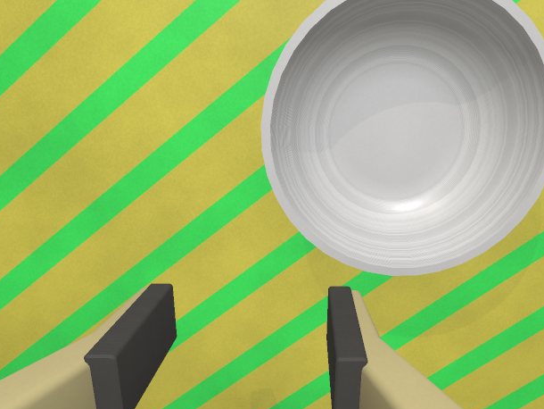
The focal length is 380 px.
With respect to the gripper tips, the lateral displacement of the bowl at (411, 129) is 5.7 centimeters right.
The alignment correction needed for point (81, 151) in the gripper's own frame is 7.3 centimeters left and 4.3 centimeters up.
In the gripper's forward direction, the gap from the tips to the bowl measures 4.4 centimeters.
